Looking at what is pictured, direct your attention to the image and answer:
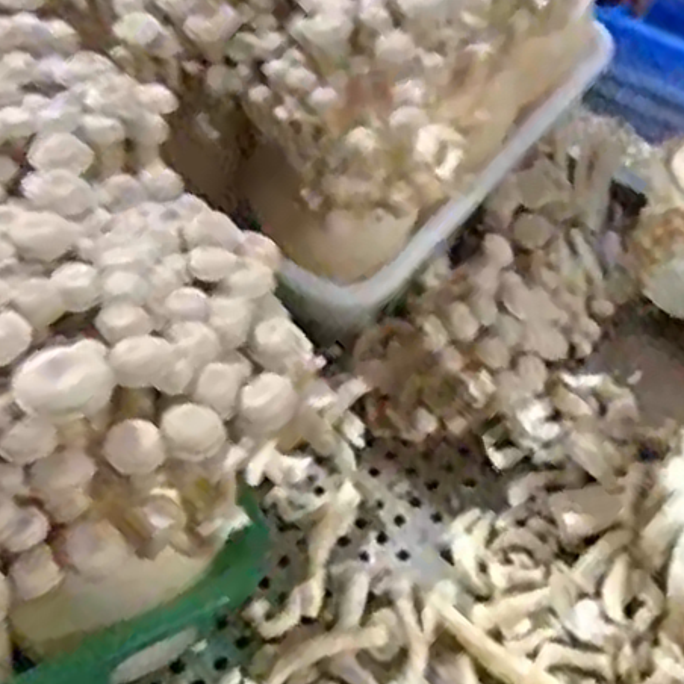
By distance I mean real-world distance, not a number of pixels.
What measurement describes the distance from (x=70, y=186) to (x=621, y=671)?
1.512 ft

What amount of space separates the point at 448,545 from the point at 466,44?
356 millimetres

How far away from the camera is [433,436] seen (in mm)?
793

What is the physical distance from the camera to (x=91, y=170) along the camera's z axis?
0.59m

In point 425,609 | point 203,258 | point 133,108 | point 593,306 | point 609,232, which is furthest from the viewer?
point 609,232

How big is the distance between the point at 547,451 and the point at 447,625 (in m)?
0.17

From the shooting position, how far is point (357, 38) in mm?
682

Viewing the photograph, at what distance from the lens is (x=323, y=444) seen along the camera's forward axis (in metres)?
0.79

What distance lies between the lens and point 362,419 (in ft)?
2.69

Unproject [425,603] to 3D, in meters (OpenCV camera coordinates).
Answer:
(0.056, 0.173, 0.689)

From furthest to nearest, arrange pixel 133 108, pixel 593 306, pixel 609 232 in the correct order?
pixel 609 232, pixel 593 306, pixel 133 108

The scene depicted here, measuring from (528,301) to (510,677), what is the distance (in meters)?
0.27

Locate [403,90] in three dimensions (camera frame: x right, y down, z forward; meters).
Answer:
(0.040, -0.164, 0.654)

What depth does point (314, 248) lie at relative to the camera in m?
0.83

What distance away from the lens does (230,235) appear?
0.56 m

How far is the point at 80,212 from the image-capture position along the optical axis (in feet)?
1.80

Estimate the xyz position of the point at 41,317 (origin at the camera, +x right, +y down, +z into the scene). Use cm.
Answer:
(-14.0, -1.2, 48.0)

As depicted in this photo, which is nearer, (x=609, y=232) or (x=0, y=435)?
(x=0, y=435)

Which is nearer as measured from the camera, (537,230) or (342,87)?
(342,87)

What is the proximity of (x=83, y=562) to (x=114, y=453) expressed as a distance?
2.02 inches

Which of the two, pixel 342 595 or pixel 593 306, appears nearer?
pixel 342 595

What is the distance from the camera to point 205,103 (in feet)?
2.47

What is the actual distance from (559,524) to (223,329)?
0.34 meters
